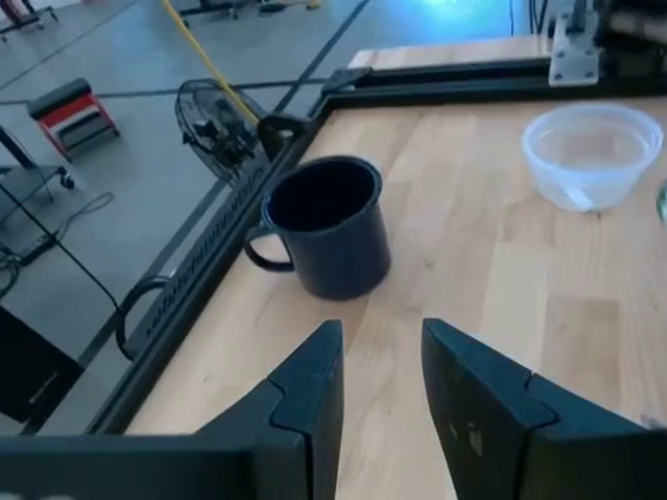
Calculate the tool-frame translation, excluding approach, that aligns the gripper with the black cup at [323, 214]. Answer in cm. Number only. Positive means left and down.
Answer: (2.5, 5.3)
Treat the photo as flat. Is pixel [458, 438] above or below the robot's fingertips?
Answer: below
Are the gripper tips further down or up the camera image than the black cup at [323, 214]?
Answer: down
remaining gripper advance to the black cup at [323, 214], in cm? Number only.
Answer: 31.2
